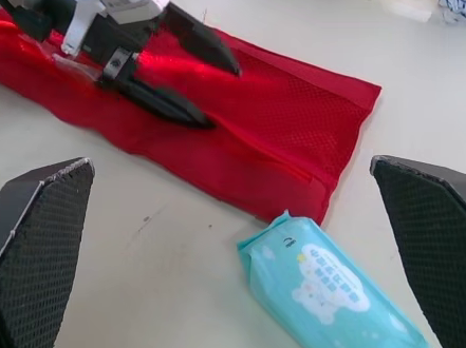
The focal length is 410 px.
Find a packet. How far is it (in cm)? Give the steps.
Location: (335, 308)
Edges: (301, 345), (371, 282)
Span in the image = √((371 - 301)² + (345 - 282)²) = 94 px
Real span ≈ 4.6 cm
Distance = focal length · real span / span in the image = 410 · 4.6 / 94 = 20.1 cm
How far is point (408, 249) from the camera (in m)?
0.087
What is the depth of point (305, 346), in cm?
19.1
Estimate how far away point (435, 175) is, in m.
0.079
